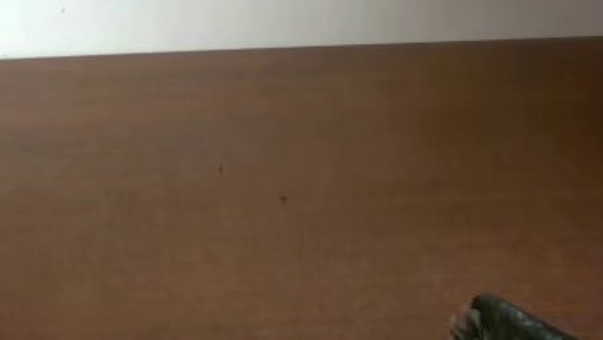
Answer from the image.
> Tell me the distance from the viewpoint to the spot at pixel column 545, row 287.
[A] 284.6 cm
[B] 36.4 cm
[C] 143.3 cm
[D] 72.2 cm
B
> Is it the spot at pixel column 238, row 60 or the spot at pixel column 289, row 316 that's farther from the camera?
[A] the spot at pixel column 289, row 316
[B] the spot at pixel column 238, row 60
B
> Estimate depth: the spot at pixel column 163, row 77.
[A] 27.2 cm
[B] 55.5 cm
B
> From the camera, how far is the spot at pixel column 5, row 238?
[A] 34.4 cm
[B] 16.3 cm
A
